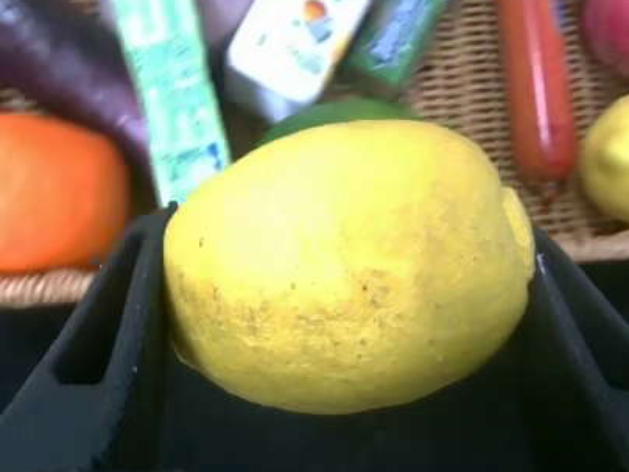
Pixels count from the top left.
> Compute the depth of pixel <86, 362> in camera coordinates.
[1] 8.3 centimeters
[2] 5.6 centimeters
1
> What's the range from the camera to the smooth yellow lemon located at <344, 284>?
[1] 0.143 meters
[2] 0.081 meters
2
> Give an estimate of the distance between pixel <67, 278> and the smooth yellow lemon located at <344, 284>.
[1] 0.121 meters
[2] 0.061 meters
1
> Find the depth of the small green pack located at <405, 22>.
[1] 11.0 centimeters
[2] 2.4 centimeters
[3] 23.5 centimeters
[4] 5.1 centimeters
3
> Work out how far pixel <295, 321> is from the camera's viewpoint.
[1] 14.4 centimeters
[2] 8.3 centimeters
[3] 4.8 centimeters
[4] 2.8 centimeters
2
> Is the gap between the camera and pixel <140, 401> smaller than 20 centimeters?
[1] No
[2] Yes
2
